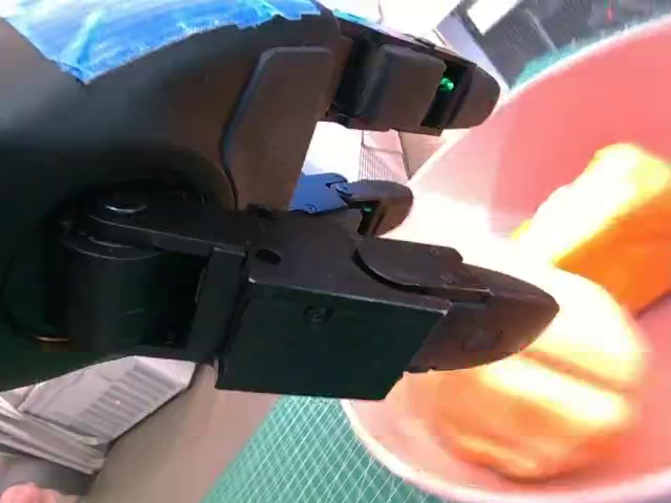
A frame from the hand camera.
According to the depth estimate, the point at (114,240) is 5.4 cm from the camera.
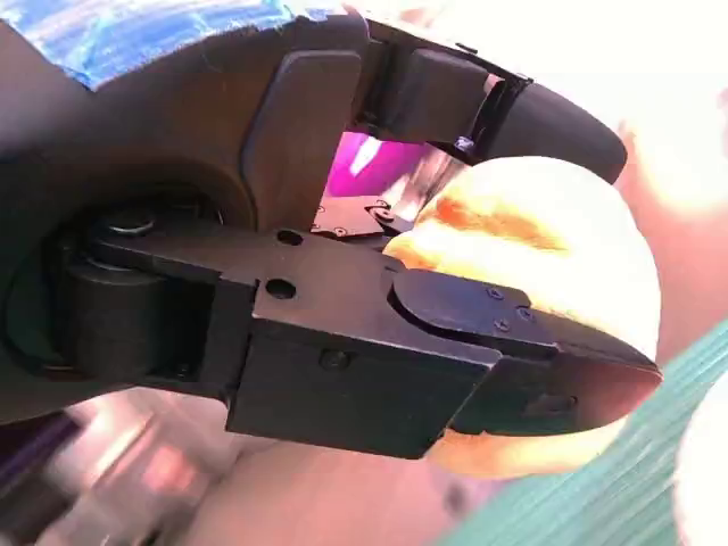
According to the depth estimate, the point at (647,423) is 33.3 cm from the camera.
